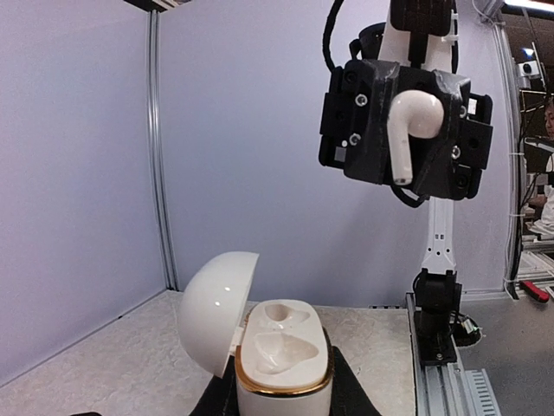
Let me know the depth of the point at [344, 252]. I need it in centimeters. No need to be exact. 78 cm
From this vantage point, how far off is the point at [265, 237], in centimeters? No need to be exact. 85 cm
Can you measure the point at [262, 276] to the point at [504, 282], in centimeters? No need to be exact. 68 cm
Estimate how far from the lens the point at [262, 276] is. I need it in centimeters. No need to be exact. 87 cm
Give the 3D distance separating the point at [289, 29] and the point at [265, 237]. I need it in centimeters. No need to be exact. 58 cm
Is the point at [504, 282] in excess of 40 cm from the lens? yes
